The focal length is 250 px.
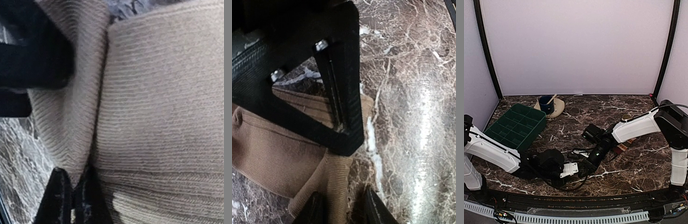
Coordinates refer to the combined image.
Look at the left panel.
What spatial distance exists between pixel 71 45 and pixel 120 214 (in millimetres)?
59

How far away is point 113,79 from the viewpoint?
0.233 ft

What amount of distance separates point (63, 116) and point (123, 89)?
0.075ft

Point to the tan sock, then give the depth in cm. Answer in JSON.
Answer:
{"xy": [197, 99], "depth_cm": 5.9}

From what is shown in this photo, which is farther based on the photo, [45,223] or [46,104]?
[46,104]

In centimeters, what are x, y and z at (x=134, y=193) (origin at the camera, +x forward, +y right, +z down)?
(7.7, 0.8, 2.6)

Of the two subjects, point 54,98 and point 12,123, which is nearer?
point 54,98

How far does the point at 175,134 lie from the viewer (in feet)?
0.214

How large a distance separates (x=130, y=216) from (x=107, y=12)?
2.61 inches

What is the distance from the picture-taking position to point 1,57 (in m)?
0.056

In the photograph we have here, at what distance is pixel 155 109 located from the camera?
6.6cm

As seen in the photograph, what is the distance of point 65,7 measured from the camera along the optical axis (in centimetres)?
7.5

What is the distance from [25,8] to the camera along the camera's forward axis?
2.48 inches

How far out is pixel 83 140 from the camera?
0.077 m

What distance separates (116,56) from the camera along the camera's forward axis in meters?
0.069

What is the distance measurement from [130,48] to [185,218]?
0.051 meters

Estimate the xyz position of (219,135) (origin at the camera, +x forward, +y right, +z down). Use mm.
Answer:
(59, 26, 6)
